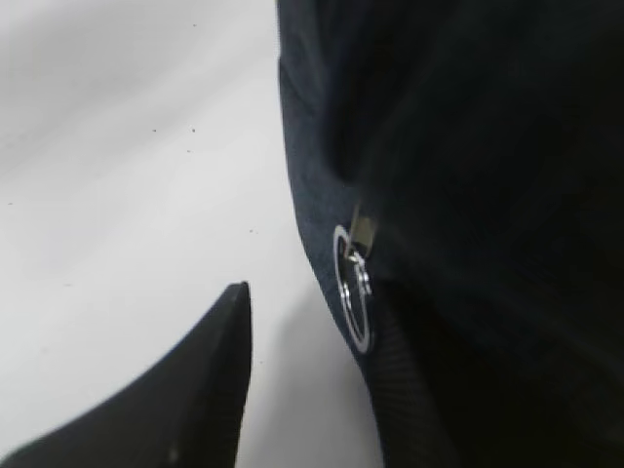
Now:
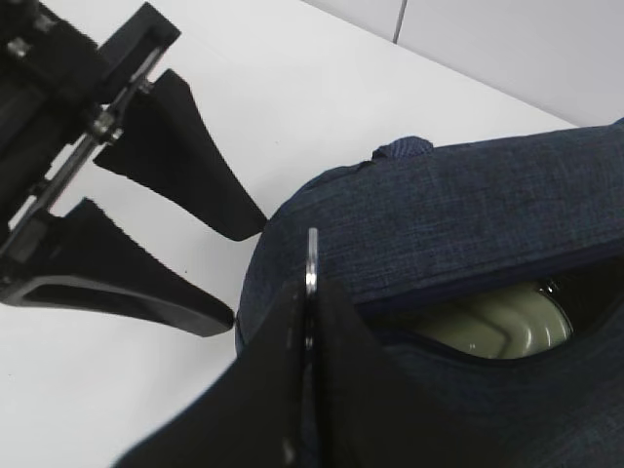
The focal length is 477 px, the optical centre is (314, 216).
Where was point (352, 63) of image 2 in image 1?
out of view
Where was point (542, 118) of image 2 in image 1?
out of view
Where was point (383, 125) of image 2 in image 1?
out of view
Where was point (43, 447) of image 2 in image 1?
out of view
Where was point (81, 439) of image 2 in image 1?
[23, 385]
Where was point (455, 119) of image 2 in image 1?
out of view
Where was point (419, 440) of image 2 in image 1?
on the gripper
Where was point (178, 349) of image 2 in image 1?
[177, 235]
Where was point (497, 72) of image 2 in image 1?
out of view
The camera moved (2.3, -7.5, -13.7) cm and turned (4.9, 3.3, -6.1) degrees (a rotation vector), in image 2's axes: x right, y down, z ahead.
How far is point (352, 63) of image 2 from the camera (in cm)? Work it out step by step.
Match in image 1: out of view, so can't triangulate
Estimated depth ≈ 57.4 cm
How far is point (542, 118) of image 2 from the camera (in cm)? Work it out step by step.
Match in image 1: out of view, so can't triangulate
Estimated depth ≈ 51.8 cm
